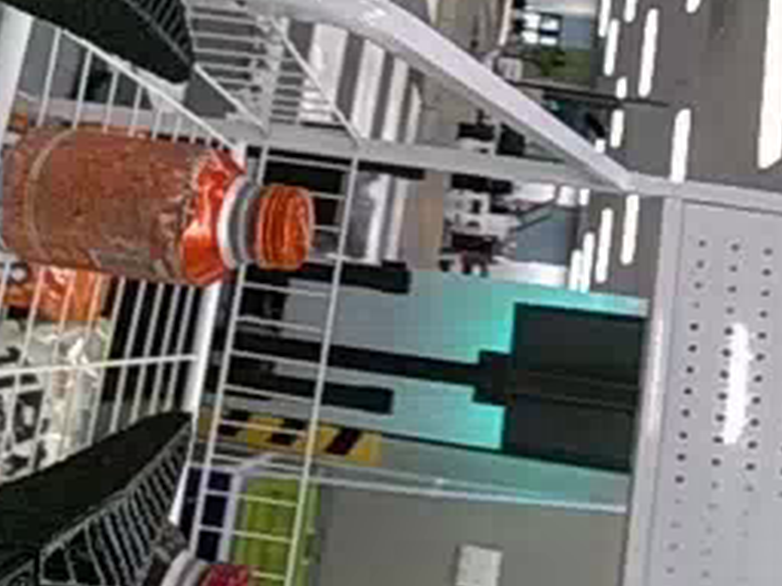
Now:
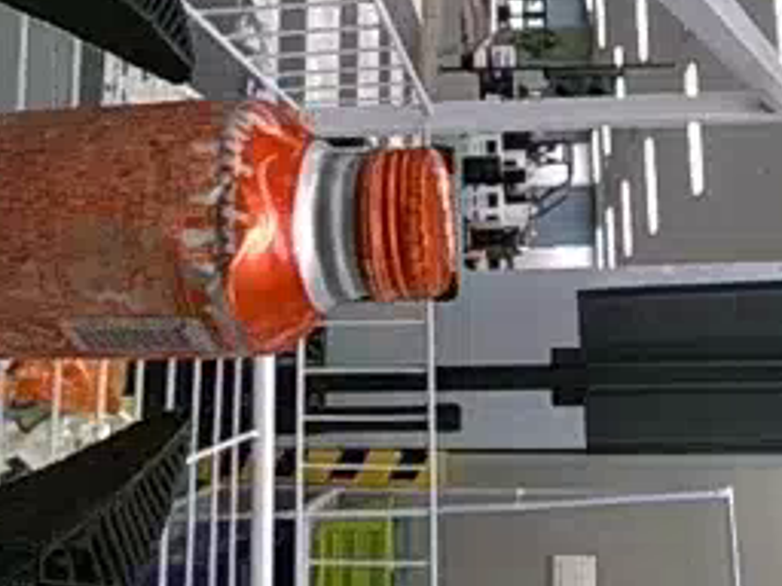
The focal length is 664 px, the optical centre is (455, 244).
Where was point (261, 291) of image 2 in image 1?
[196, 250]
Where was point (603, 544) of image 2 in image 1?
[508, 541]
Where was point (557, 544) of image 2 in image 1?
[467, 535]
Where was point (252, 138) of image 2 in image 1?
[203, 172]
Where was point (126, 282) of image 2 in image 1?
[128, 235]
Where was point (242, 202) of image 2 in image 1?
[193, 204]
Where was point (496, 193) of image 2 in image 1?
[480, 201]
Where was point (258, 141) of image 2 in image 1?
[206, 174]
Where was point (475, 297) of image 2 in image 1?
[424, 295]
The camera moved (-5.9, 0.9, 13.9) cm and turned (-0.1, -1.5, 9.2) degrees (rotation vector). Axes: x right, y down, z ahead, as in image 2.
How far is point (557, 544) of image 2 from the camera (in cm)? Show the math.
In image 1: (467, 535)
Lens distortion: small
Corrected for the turn = (467, 535) rotated by (0.1, 1.5, -9.2) degrees = (531, 527)
Parallax in x = 531 − 557 = -26 px
Pixels from centre = 531 − 455 = 76 px
Depth = (focal length × move right − pixels from centre × move ahead) ÷ parallax = (664 × (-5.9) − 76 × 13.9) ÷ (-26) = (-3917.6 − 1056.4) ÷ (-26) = -4974 ÷ (-26) = 191.3 cm
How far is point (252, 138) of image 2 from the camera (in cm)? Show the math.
In image 1: (203, 172)
Lens distortion: small
Corrected for the turn = (203, 172) rotated by (0.1, 1.5, -9.2) degrees = (214, 211)
Parallax in y = 211 − 138 = 73 px
Pixels from centre = 211 − 244 = -33 px
Depth = (focal length × move down − pixels from centre × move ahead) ÷ parallax = (664 × 0.9 − (-33) × 13.9) ÷ 73 = (597.6 − (-458.7)) ÷ 73 = 1056.3 ÷ 73 = 14.5 cm
